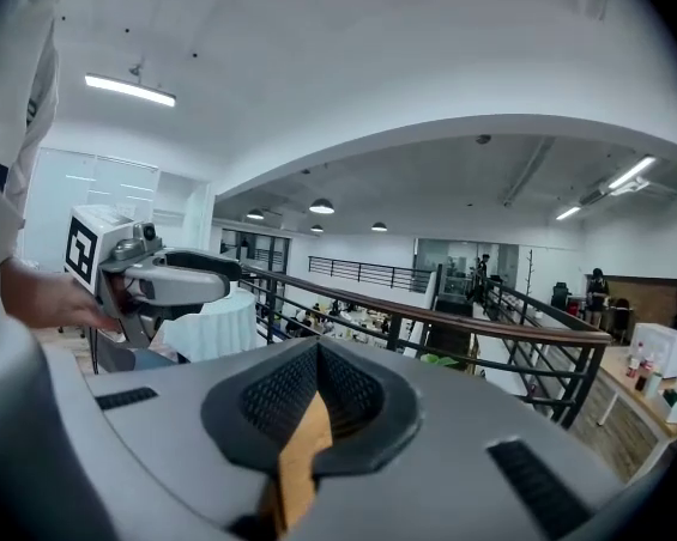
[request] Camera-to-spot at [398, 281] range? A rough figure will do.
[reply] 560 cm
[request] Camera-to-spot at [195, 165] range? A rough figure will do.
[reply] 221 cm
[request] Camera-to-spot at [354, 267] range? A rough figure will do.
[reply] 616 cm
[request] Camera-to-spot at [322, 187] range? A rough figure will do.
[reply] 476 cm
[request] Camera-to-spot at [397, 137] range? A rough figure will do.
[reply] 113 cm
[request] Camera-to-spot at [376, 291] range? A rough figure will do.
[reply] 583 cm
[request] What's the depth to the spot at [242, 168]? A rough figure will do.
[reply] 223 cm
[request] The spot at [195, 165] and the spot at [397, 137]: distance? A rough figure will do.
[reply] 313 cm
